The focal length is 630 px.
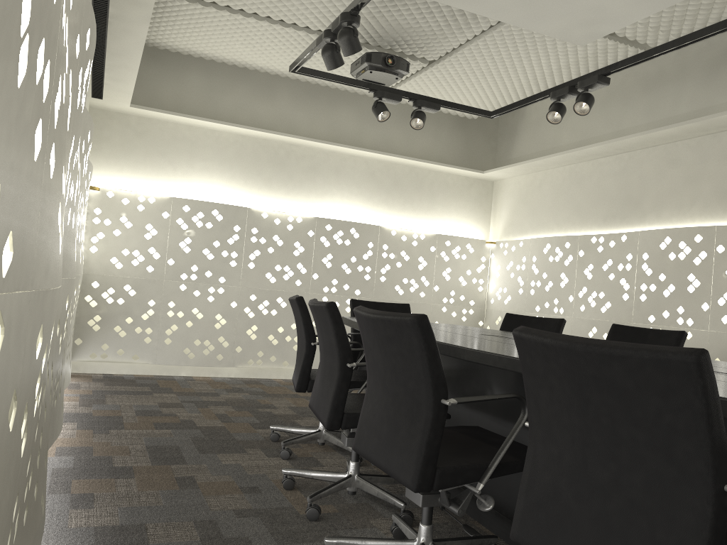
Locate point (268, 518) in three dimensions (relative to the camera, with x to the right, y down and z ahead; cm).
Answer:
(-33, 84, 215)

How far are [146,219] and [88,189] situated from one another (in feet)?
3.51

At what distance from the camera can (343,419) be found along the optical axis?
2.20 m

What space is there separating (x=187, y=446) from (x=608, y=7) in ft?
9.10

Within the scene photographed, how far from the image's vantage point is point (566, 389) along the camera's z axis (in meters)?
1.19

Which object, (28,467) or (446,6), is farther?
(446,6)

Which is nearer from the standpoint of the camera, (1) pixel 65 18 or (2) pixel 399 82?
(1) pixel 65 18

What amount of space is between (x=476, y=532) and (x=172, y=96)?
4371 millimetres

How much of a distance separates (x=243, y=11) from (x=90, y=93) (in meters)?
1.28

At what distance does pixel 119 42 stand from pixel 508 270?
3771 millimetres

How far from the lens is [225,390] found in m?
4.58

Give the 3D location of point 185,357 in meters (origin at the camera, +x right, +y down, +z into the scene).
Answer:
(-1.39, 0.66, 4.92)

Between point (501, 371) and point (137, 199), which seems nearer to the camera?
point (501, 371)

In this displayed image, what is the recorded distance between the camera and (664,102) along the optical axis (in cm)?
444

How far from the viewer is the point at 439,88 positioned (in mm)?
5072

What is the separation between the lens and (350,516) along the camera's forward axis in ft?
7.32

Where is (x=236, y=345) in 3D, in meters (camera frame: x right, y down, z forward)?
(-1.03, 0.59, 5.10)

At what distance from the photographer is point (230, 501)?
7.48 ft

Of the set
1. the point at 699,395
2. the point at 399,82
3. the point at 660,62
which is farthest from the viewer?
the point at 399,82

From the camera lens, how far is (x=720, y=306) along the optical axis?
380 centimetres

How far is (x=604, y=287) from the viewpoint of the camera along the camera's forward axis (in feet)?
15.4

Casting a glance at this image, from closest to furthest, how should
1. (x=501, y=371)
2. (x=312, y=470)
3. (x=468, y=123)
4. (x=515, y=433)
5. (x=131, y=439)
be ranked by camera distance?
(x=515, y=433)
(x=501, y=371)
(x=312, y=470)
(x=131, y=439)
(x=468, y=123)

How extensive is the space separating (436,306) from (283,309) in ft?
4.85
